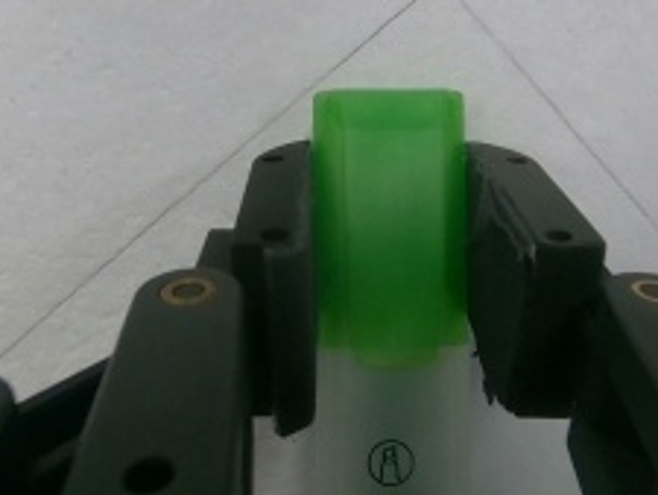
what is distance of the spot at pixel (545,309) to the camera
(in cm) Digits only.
8.0

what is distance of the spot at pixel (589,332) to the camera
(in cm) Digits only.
8.1

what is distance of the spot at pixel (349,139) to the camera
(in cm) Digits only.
9.5

